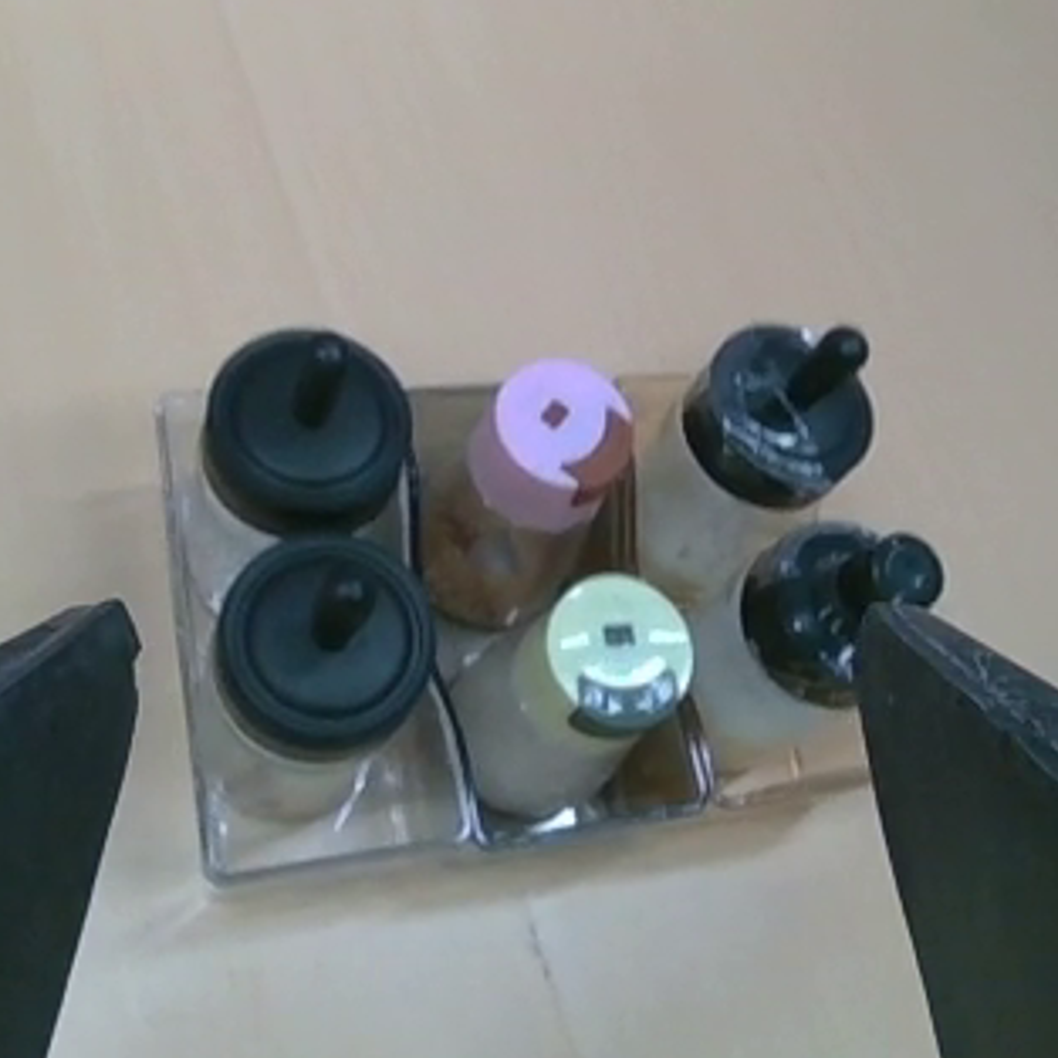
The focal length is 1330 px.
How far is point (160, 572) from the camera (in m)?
0.475
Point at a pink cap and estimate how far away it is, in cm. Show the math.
Location: (556, 434)
Edge pixels: (504, 517), (599, 373)
Apparent span = sqrt((599 - 504)**2 + (517 - 373)**2) = 173 px
Physical span ~ 5.6 cm
Depth = focal length * physical span / apparent span = 1330 * 5.6 / 173 = 43.1 cm
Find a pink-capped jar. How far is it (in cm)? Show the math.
Location: (512, 508)
Edge pixels: (460, 454), (584, 536)
Apparent span = sqrt((584 - 460)**2 + (536 - 454)**2) = 149 px
Physical span ~ 4.8 cm
Depth = focal length * physical span / apparent span = 1330 * 4.8 / 149 = 42.8 cm
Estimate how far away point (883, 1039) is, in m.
0.479
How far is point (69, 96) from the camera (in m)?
0.546
